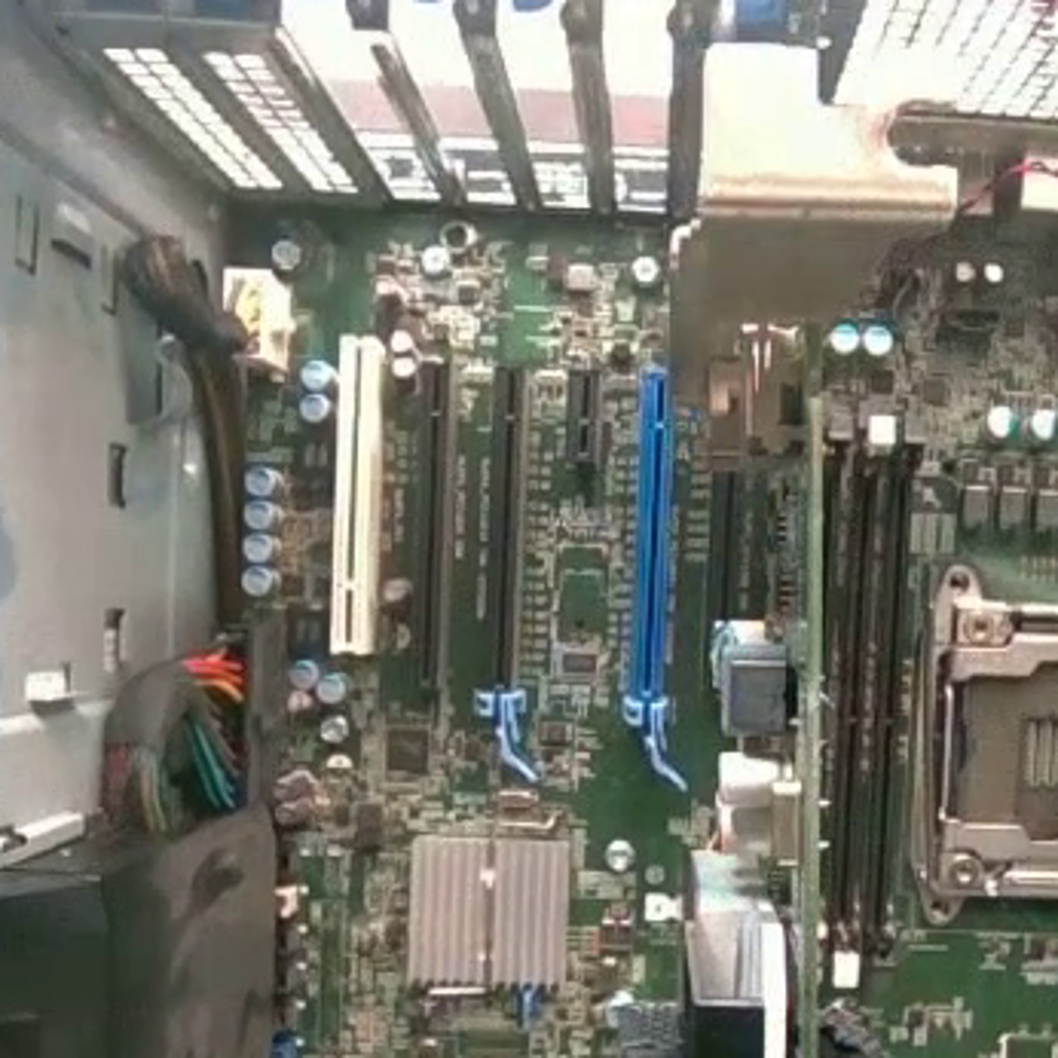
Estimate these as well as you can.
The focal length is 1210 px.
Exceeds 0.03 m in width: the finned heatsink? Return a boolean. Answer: true
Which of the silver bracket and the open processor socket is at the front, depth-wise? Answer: silver bracket
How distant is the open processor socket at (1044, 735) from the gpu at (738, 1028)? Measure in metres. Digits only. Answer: 0.243
